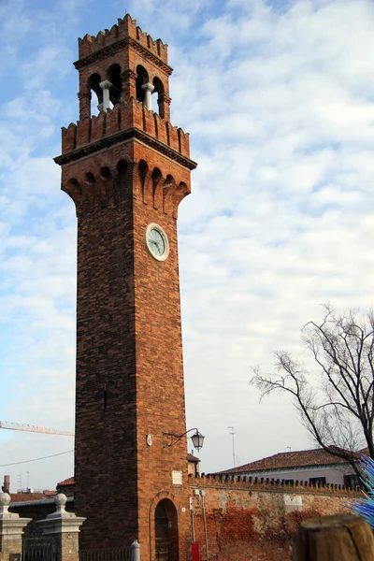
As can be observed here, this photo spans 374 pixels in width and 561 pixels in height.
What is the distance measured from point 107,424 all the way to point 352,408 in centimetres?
1160

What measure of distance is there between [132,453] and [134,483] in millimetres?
840

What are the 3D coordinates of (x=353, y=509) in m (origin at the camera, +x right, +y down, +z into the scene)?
(0.59, 0.81, 2.30)

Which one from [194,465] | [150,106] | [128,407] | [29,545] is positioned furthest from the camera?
[194,465]

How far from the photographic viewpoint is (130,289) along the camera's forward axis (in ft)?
67.4

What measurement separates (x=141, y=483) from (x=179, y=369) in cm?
441

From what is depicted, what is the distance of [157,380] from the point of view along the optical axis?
20.5 m

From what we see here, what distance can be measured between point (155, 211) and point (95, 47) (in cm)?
677

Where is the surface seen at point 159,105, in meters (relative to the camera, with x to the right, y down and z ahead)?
(-1.05, -6.66, 24.50)

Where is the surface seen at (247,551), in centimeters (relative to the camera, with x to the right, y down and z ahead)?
(206, 925, 2205)

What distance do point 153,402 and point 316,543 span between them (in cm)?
1911

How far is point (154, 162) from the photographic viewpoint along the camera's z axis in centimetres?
2238

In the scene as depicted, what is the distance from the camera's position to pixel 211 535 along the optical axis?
815 inches

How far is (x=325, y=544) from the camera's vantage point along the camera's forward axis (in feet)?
4.25

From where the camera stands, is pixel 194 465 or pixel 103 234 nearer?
pixel 103 234

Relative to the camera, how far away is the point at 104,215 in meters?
22.1

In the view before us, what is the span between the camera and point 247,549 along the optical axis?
2209 centimetres

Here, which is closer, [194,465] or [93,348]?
[93,348]

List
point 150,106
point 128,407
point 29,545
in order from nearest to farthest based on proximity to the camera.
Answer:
1. point 29,545
2. point 128,407
3. point 150,106

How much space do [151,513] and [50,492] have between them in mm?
30908

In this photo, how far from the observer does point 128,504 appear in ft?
60.4

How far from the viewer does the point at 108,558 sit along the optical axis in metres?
18.1

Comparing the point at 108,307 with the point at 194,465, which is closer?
the point at 108,307
